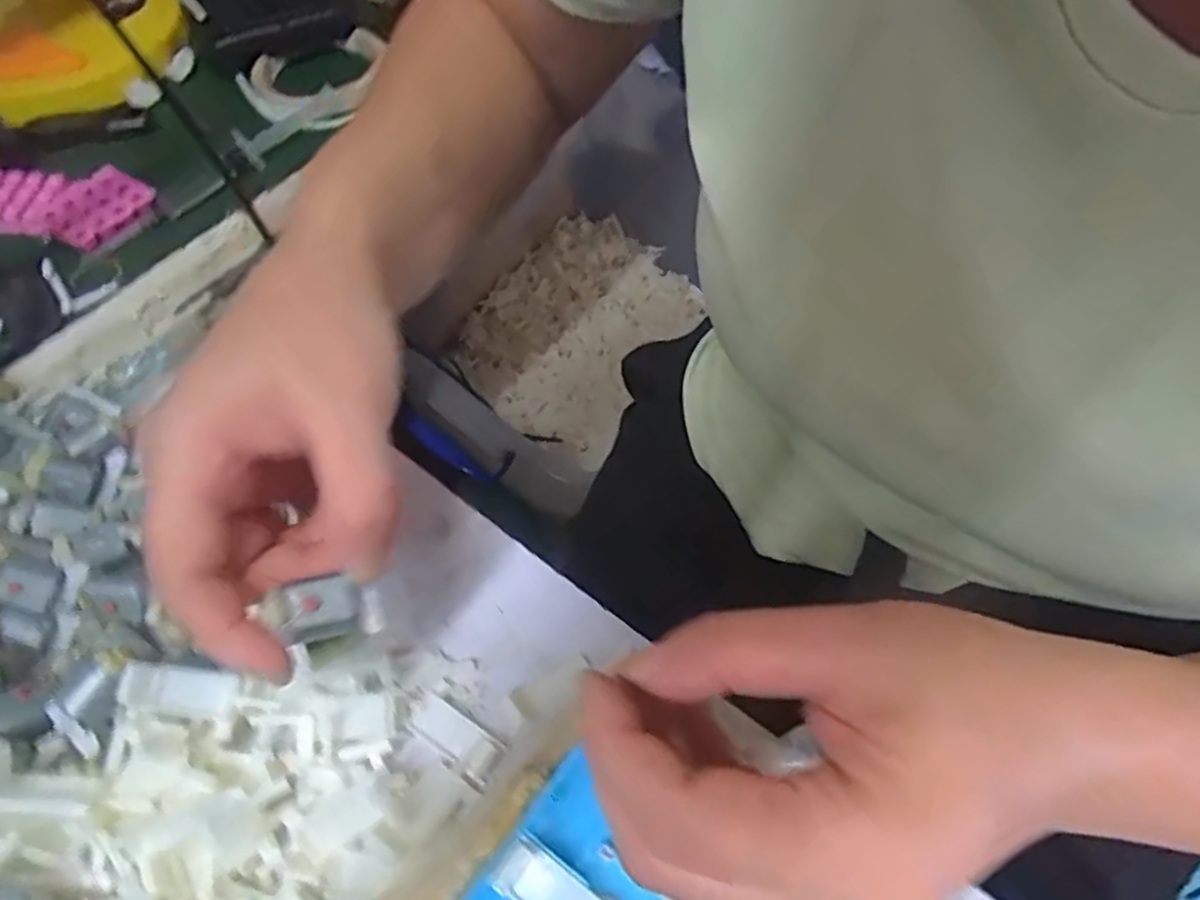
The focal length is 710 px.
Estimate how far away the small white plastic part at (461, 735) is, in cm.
28.8
